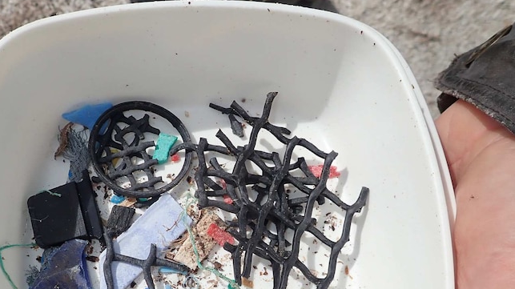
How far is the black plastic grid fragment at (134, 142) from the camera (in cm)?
16.6
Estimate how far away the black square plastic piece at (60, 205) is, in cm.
15.6
